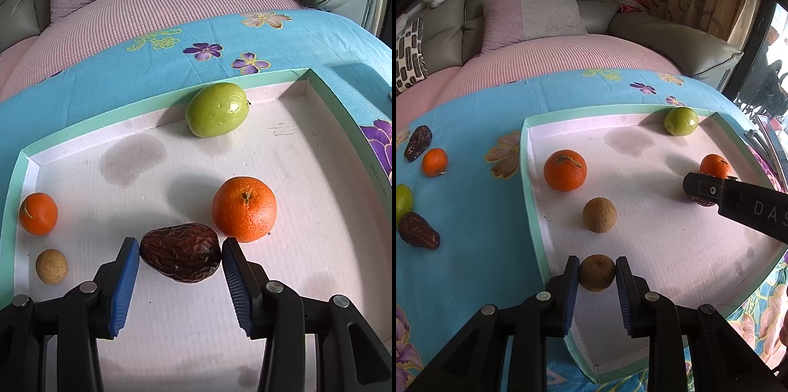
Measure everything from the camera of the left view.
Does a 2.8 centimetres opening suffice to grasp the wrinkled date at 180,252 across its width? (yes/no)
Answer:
no
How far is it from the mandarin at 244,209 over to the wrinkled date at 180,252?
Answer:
4.1 centimetres
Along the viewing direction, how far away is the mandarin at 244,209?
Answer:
12.0 centimetres
